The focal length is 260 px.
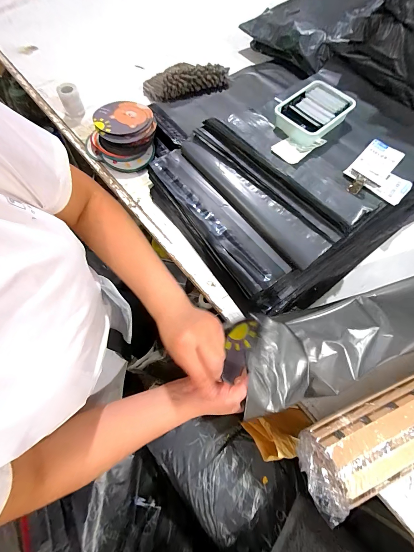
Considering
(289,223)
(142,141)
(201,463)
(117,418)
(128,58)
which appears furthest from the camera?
(128,58)

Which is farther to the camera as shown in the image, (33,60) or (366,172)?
(33,60)

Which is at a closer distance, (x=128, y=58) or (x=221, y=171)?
(x=221, y=171)

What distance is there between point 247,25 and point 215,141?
575mm

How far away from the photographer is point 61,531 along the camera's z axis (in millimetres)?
750

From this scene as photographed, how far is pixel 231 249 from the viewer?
20.77 inches

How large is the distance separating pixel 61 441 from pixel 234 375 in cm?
23.8

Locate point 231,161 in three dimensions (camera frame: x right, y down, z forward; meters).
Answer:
(0.053, -0.247, 0.565)

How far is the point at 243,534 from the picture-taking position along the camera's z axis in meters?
0.659

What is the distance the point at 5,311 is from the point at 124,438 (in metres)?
0.223

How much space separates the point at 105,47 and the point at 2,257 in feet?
3.884

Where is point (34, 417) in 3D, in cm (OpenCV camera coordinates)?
(-15.4, 12.7, 23.4)

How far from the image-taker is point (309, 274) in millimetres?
525

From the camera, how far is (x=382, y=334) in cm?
42.9

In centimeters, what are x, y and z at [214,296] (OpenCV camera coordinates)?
(1.6, 4.3, 54.6)

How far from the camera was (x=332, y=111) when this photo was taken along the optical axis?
0.612 meters

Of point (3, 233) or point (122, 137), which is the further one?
point (122, 137)

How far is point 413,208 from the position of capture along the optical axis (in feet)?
2.058

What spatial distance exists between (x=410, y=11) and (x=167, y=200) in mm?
677

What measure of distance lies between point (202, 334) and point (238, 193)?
1.166ft

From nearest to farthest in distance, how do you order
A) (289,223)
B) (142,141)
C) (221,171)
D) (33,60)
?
(289,223) → (221,171) → (142,141) → (33,60)

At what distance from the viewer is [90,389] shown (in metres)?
0.311

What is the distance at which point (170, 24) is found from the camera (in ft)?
3.556
